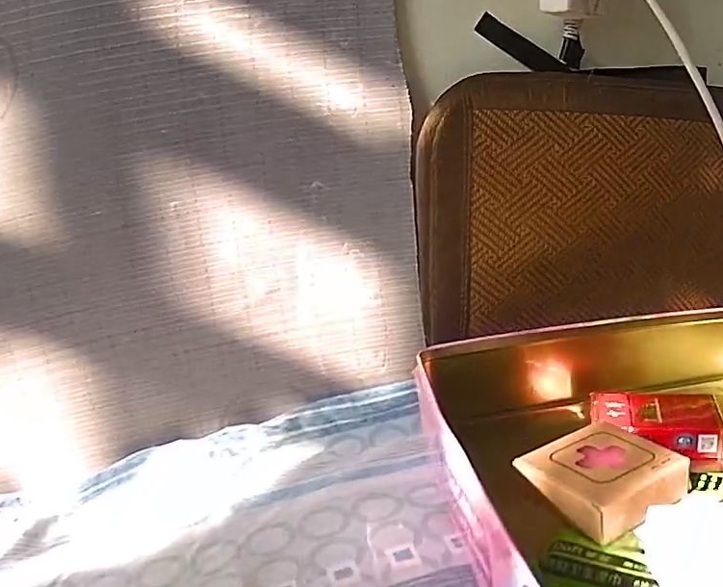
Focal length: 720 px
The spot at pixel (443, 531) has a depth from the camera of 38.3 cm.
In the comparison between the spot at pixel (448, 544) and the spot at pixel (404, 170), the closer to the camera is the spot at pixel (448, 544).
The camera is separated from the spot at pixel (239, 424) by 52.1 cm.
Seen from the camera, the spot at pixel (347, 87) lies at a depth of 48.9 cm.
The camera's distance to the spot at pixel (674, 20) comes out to 55.1 cm.
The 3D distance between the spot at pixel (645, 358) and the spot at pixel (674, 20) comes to 30.1 cm.
